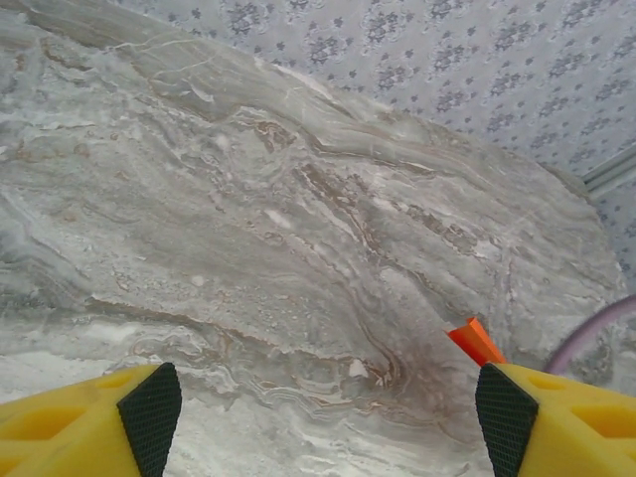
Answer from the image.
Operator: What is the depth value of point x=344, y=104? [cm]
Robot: Approximately 58 cm
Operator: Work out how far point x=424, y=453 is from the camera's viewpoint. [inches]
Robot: Approximately 15 in
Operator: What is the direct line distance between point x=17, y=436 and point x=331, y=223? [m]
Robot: Approximately 0.41 m
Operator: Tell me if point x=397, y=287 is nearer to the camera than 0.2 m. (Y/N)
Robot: N
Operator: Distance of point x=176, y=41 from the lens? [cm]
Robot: Approximately 49 cm
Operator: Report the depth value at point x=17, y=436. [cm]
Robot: Approximately 6 cm
